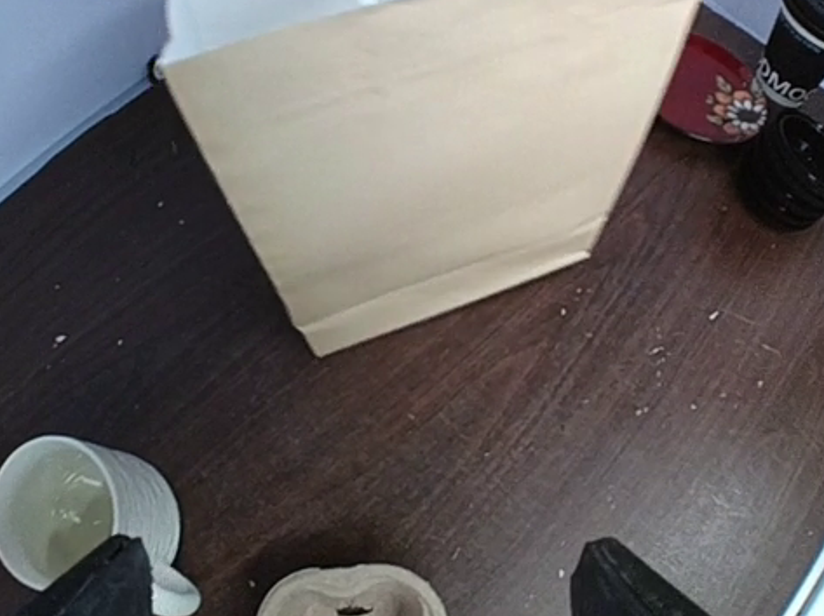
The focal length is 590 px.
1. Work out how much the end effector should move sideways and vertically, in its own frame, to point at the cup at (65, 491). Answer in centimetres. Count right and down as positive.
-19.2, 17.8
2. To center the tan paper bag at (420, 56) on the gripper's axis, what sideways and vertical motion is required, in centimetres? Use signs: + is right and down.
1.8, -7.7
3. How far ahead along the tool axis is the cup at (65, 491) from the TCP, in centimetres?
17.8
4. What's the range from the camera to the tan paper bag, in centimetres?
17.8
